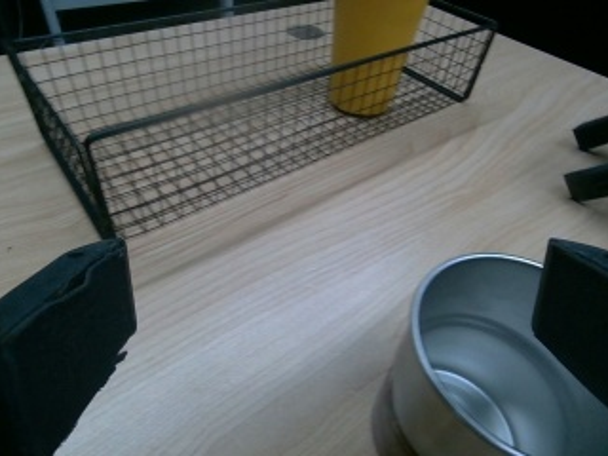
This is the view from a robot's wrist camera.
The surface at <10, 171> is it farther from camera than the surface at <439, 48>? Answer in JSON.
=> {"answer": false}
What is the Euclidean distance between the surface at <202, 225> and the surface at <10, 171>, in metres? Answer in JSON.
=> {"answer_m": 0.151}
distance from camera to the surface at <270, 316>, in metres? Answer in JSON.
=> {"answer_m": 0.231}
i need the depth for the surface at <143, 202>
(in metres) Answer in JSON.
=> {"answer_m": 0.282}
